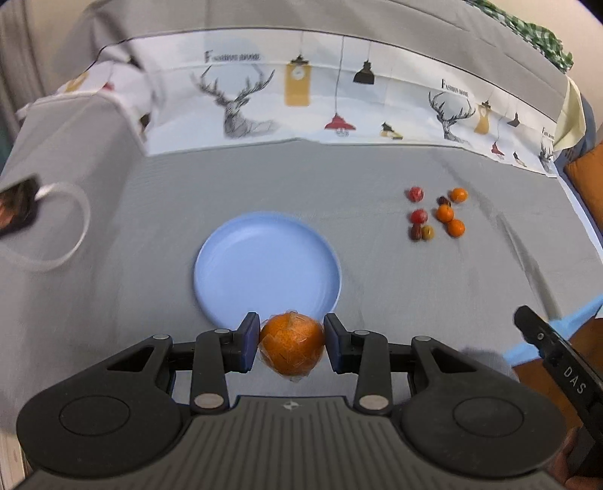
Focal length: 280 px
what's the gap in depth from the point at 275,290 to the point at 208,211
6.3 cm
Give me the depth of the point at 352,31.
49.6 cm
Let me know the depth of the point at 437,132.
68.7 cm
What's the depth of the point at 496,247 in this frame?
49.4 cm
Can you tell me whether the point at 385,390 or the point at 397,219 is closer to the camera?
the point at 385,390
